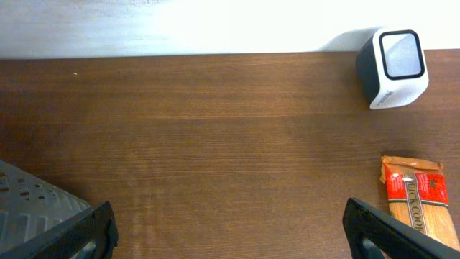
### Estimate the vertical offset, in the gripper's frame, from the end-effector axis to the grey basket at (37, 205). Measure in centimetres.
9 down

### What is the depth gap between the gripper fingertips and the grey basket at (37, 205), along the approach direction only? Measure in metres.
0.09

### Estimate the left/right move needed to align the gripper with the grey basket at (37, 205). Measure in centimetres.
18 to the left

